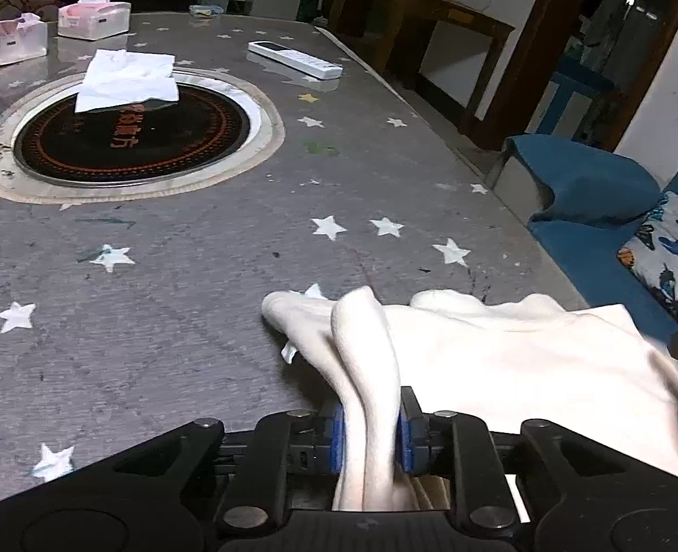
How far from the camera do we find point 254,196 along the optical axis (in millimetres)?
301

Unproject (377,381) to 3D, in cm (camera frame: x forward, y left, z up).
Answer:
(13.7, -1.3, -3.5)

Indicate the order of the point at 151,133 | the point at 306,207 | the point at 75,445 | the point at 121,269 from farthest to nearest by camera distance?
the point at 151,133
the point at 306,207
the point at 121,269
the point at 75,445

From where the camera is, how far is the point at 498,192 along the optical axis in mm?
1197

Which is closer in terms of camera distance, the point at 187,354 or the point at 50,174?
the point at 187,354

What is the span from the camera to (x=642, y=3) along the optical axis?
2360mm

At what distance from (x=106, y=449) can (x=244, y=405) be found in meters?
0.067

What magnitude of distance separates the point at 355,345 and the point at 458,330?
6.9 cm

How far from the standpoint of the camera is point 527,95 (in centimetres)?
221.3

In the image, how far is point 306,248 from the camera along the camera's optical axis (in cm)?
27.1

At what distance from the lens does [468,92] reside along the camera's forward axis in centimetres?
244.7

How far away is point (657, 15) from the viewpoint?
7.494ft

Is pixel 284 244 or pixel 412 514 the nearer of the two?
pixel 412 514

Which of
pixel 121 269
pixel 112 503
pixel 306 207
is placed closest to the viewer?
pixel 112 503

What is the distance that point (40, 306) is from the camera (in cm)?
18.7

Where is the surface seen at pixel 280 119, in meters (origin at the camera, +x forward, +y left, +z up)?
(0.411, 0.061, 0.160)

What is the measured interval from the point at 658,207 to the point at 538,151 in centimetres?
58.5

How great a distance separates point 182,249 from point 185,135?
164 millimetres

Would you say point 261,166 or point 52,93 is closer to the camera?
point 261,166

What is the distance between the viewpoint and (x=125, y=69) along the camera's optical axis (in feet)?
1.408

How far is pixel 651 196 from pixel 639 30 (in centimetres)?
270.3

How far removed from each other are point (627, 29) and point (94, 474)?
13.906 ft

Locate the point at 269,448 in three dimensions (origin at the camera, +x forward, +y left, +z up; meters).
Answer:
(0.084, 0.015, -0.036)
